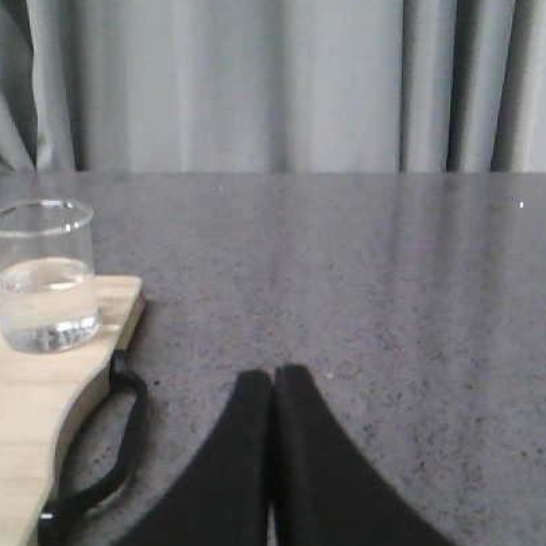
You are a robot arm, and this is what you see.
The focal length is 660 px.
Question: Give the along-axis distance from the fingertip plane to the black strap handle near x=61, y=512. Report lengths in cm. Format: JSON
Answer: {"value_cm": 7.3}

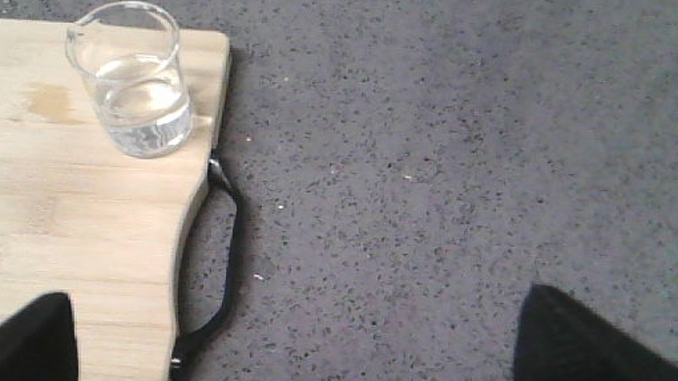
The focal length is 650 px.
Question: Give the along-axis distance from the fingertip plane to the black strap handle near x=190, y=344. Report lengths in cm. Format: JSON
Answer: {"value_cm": 13.0}

